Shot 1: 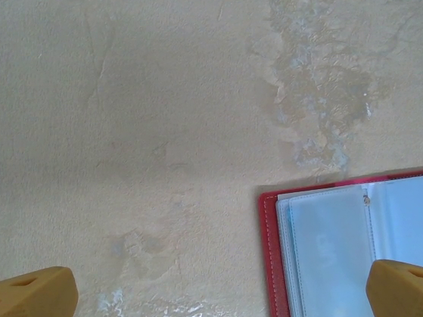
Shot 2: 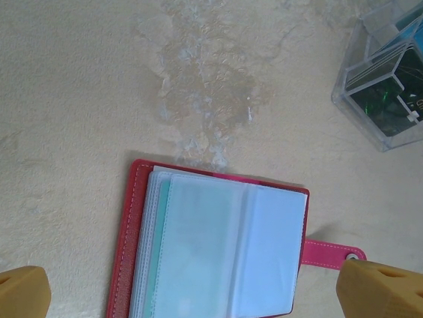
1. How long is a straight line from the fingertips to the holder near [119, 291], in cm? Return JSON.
{"answer_cm": 8.7}
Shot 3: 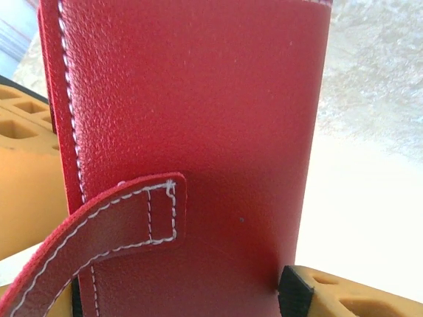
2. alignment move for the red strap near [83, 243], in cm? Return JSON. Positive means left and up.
{"left_cm": 2.3, "up_cm": 3.0}
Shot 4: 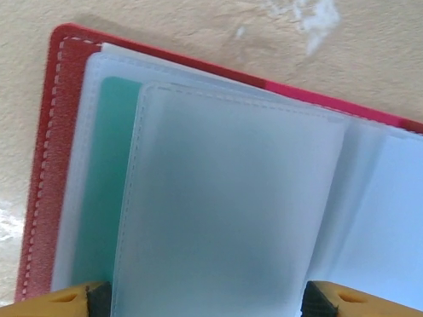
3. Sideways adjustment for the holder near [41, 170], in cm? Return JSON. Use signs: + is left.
{"left_cm": 4.9}
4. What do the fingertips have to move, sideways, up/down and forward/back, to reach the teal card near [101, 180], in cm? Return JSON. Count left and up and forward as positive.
{"left_cm": 3.0, "up_cm": 2.9, "forward_cm": 1.5}
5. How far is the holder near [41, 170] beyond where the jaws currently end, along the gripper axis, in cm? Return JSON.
{"answer_cm": 2.0}
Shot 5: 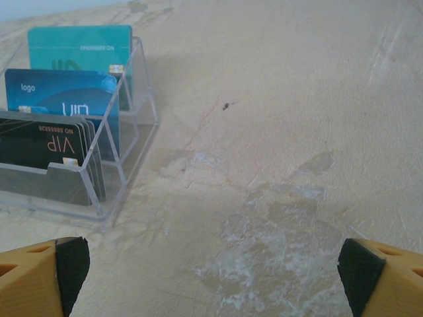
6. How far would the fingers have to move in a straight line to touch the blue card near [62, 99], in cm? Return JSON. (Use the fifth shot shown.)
{"answer_cm": 14.7}
